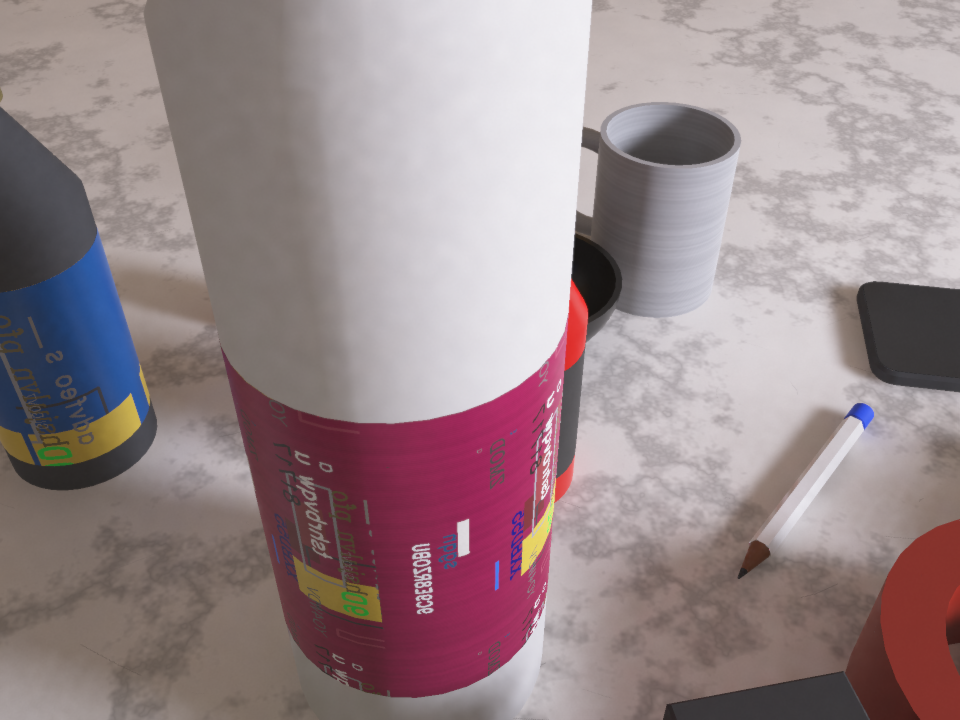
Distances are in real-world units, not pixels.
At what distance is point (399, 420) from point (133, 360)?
0.226m

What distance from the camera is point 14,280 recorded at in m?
0.330

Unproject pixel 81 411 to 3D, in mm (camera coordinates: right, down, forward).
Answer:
(-157, 20, 375)

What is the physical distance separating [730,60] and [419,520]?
591 millimetres

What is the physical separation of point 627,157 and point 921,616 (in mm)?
233

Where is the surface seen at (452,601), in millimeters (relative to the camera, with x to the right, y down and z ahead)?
(-7, 65, 256)

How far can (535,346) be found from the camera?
0.707 ft

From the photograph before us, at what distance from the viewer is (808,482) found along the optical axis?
0.389 m

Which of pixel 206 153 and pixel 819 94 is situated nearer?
pixel 206 153

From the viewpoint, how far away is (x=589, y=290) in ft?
1.571

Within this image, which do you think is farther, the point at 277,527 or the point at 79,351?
the point at 79,351

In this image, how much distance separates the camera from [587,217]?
0.509 meters

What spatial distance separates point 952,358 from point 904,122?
0.854 ft

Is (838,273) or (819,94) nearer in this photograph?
(838,273)

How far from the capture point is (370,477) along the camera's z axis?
0.722ft

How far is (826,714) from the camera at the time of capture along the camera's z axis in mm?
249

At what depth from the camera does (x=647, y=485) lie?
1.311 feet
